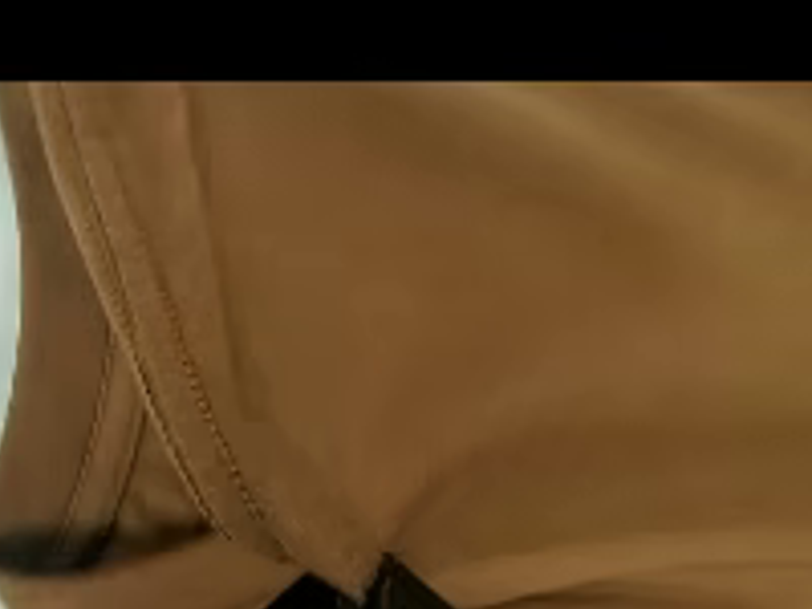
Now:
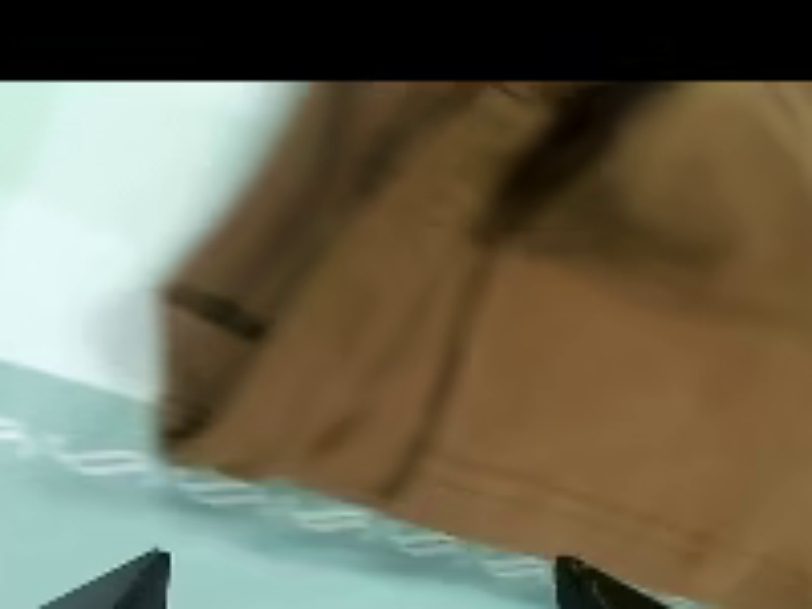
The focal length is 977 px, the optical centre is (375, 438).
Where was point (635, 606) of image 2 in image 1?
on the gripper
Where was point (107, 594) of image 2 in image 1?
on the gripper
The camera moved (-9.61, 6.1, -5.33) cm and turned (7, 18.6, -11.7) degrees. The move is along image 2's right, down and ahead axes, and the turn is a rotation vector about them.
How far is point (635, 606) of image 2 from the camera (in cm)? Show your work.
Same point in image 1: it moves with the camera, so can't triangulate
Depth by eye: about 10.2 cm
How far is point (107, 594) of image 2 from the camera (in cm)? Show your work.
Same point in image 1: it moves with the camera, so can't triangulate
Depth by eye: about 10.1 cm
